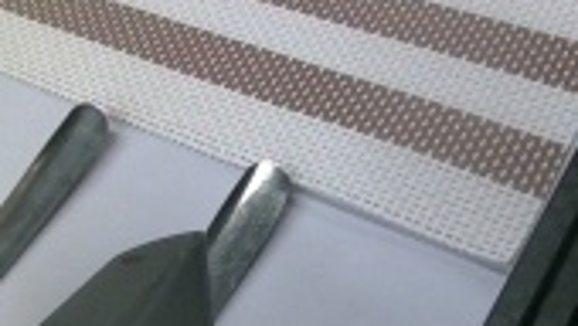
Along the camera's viewing axis, the striped mat at (382,8) is 6 inches out.
The distance from the camera to the point at (229,144) is 6 inches.
The range from the camera to the point at (49,205) is 6 inches.
From the point at (481,1) to the point at (49,205) it is 4 inches.
Relative to the camera, the point at (402,154) sits at a depth of 5 inches.
The picture puts the point at (280,18) at a depth of 6 inches.
A straight line from the point at (402,154) to the point at (280,18) would be 2 inches long.
The vector from the point at (413,39) to the point at (491,225) has a length of 2 inches.
